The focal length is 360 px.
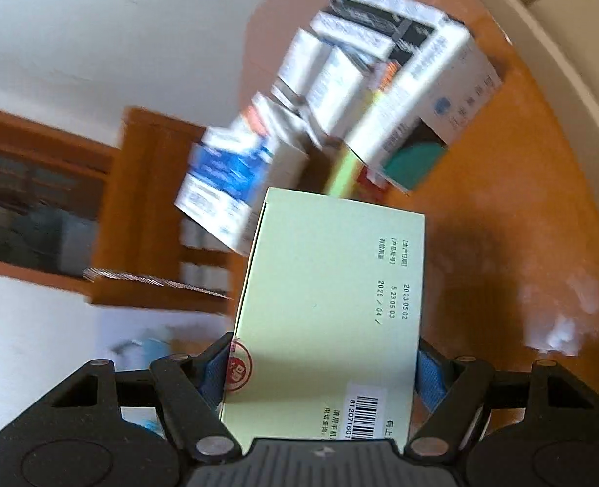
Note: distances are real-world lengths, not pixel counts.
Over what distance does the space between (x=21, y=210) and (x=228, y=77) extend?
1.966 m

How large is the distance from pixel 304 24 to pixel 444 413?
21.36 inches

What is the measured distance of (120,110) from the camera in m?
1.626

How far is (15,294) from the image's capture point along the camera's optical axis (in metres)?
1.235

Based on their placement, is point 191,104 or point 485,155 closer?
point 485,155

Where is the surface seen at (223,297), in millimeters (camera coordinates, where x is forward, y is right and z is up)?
(593, -126, -89)

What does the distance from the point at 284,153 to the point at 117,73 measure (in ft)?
5.063

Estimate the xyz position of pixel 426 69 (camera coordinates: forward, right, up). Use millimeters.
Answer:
(207, 80, 114)

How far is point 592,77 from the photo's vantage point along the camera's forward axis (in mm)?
166

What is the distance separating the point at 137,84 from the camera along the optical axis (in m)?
1.478

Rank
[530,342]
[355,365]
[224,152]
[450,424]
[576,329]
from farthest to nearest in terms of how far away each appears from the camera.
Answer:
[224,152]
[530,342]
[576,329]
[355,365]
[450,424]

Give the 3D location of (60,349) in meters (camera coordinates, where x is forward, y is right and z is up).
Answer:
(1.321, -1.078, -0.459)

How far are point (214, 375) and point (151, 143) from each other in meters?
0.644

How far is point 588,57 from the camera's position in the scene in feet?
0.552

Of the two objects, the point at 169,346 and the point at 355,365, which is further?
the point at 169,346

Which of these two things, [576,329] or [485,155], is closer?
[576,329]

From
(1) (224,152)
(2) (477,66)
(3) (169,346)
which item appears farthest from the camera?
(3) (169,346)

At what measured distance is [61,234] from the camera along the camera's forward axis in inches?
95.74

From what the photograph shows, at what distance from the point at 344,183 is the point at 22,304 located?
1.630 meters

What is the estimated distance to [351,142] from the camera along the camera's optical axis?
0.244 meters

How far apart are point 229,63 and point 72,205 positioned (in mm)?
1563

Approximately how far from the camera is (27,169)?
170.2cm

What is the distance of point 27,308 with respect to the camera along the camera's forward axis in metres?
1.262
